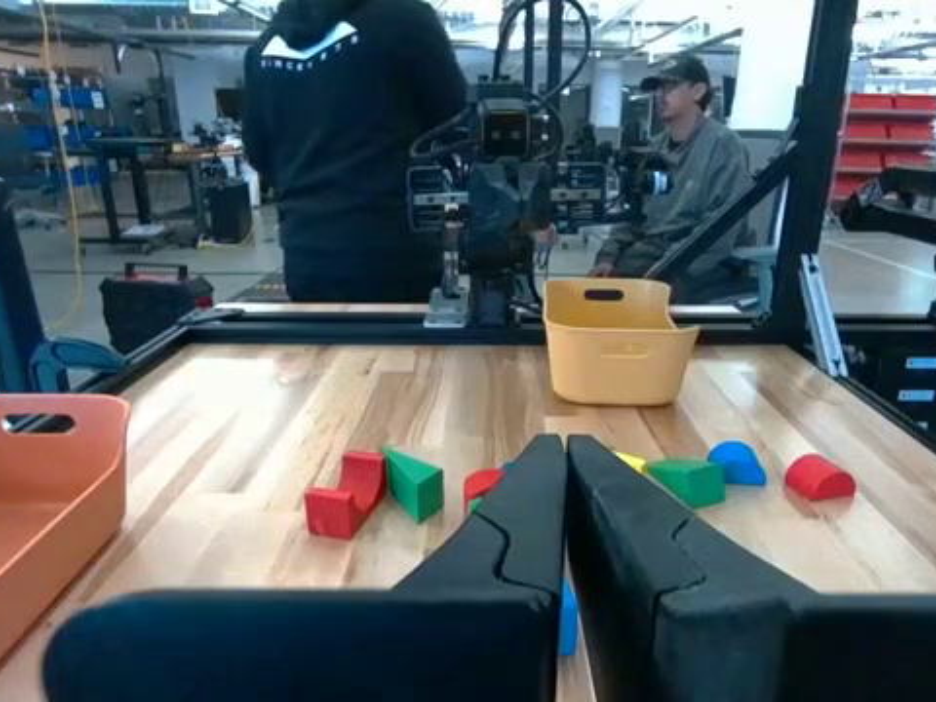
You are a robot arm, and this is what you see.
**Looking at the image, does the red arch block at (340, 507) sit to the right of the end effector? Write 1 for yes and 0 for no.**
0

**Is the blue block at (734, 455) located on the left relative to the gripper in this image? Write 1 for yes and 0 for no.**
0

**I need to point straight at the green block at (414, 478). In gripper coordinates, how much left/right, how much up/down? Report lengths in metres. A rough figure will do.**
0.07 metres to the left, 0.16 metres down

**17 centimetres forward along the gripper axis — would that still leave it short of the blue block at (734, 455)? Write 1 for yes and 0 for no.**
1

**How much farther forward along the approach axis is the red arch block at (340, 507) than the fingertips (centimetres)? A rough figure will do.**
24 centimetres

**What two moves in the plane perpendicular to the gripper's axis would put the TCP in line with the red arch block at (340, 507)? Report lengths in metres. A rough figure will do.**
0.12 metres to the left, 0.16 metres down

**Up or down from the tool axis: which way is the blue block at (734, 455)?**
down

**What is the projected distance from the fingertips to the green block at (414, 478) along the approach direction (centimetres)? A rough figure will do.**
26 centimetres

